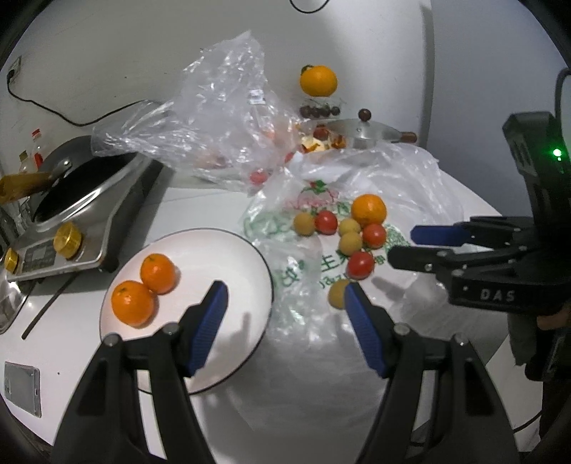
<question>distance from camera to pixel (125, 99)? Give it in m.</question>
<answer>The distance between the lens and pixel (125, 99) is 0.404 metres.</answer>
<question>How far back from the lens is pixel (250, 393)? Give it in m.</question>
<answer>From the look of it, pixel (250, 393) is 0.127 metres from the camera.</answer>
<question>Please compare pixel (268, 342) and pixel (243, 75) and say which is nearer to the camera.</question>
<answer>Of the two, pixel (268, 342) and pixel (243, 75), the one nearest the camera is pixel (268, 342).</answer>
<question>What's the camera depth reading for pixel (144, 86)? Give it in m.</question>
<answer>The range from the camera to pixel (144, 86) is 0.407 metres.</answer>
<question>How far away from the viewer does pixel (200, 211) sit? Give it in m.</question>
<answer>The distance from the camera to pixel (200, 211) is 0.321 metres.</answer>
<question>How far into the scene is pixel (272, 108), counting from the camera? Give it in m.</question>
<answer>Along the camera's viewing axis, pixel (272, 108) is 0.335 metres out.</answer>
